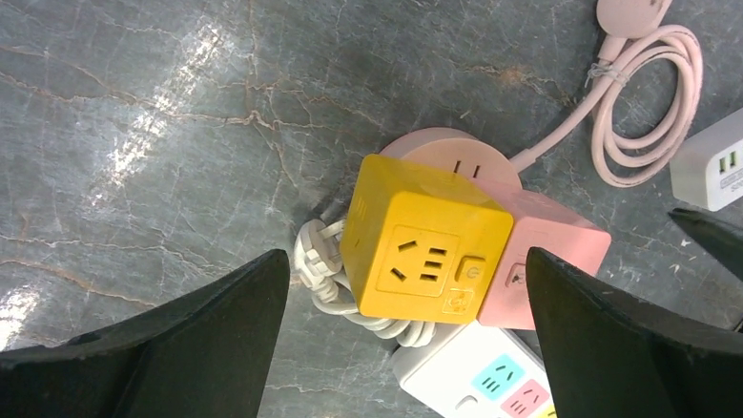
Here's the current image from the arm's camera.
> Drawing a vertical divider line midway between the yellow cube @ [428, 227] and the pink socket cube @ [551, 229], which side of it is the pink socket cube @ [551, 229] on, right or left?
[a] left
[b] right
[b] right
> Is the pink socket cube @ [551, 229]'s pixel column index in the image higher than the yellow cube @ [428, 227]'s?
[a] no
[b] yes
[b] yes
